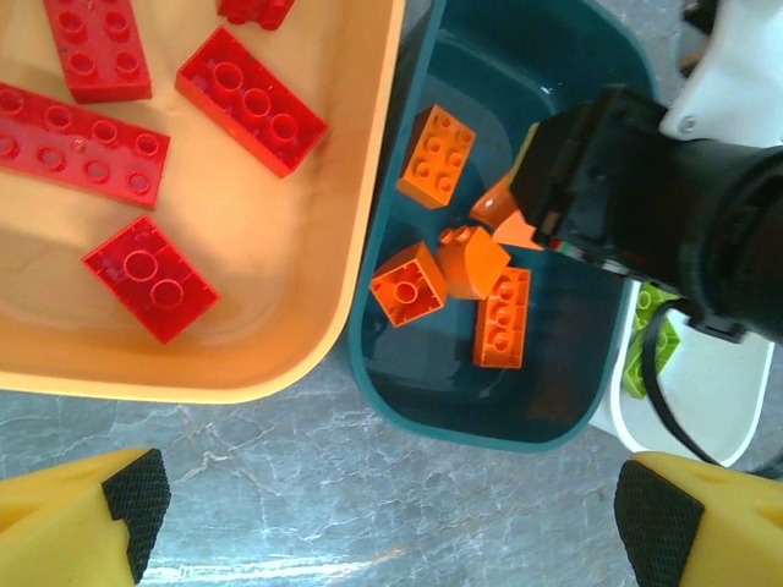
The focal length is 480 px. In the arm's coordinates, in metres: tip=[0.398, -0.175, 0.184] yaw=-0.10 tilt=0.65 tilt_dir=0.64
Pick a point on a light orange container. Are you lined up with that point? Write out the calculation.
Light orange container: pixel (306, 343)
Going straight down, the gripper lands at: (257, 377)
Gap right in the picture ≈ 0.022 m
Gap up in the picture ≈ 0.012 m
Picture right, in the arm's axes = (cos(yaw), sin(yaw)) = (cos(-0.10), sin(-0.10)) = (0.995, -0.100)
Picture up, in the arm's axes = (-sin(yaw), cos(yaw)) = (0.100, 0.995)
Move = gap right × picture right + gap up × picture up = 0.022 × (0.995, -0.100) + 0.012 × (0.100, 0.995) = (0.023, 0.010) m
Goal = tip + move = (0.398, -0.175) + (0.023, 0.010) = (0.421, -0.165) m
Length of the move = √(0.023² + 0.010²) = 0.025 m
Lined up (within 0.02 m)? 0.025 ≥ 0.02, so no
